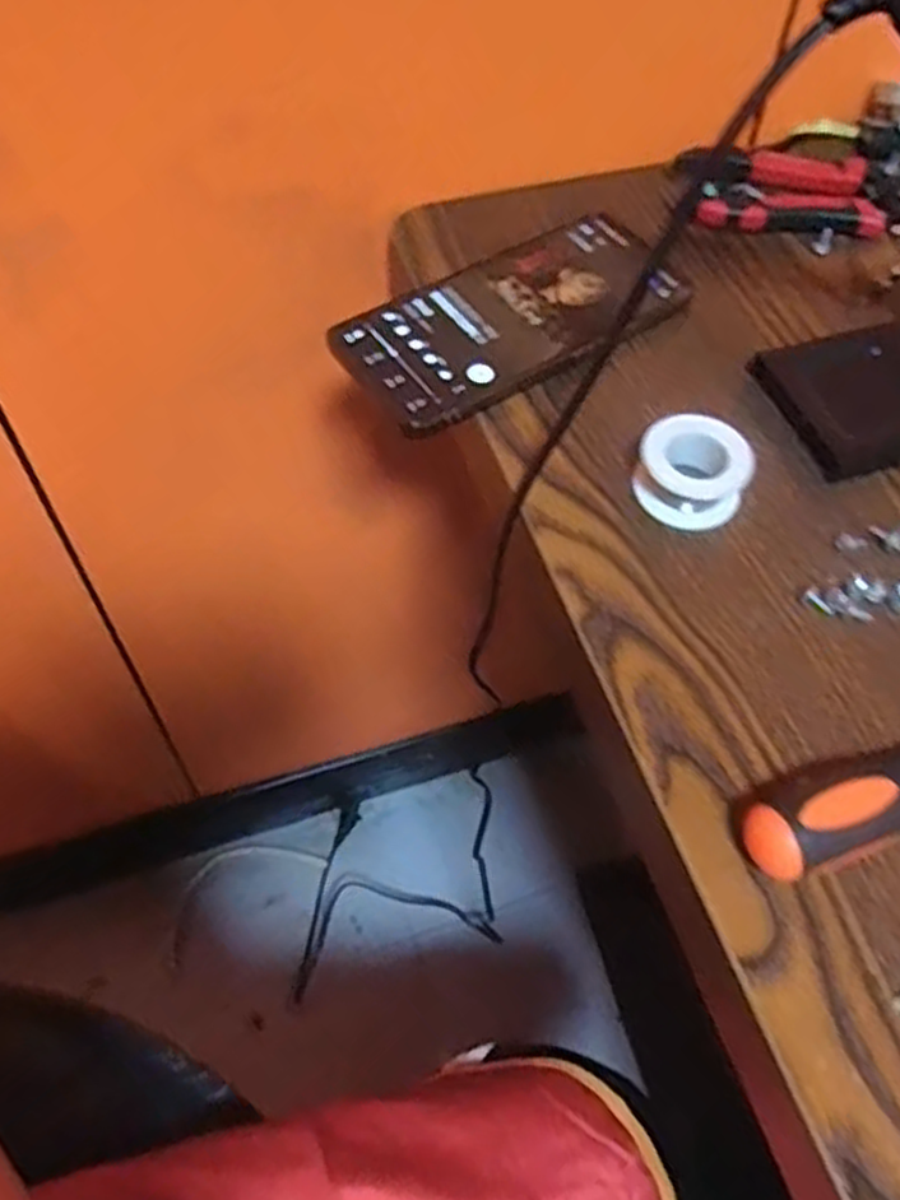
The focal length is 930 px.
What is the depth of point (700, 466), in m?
0.36
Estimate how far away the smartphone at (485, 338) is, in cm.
43.3
